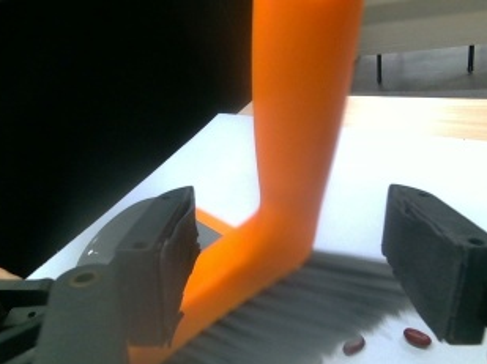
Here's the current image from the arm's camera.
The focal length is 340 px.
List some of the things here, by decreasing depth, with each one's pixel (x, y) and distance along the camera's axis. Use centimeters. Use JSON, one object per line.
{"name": "red bean", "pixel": [352, 347], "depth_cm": 22.8}
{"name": "red bean", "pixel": [413, 336], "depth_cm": 21.6}

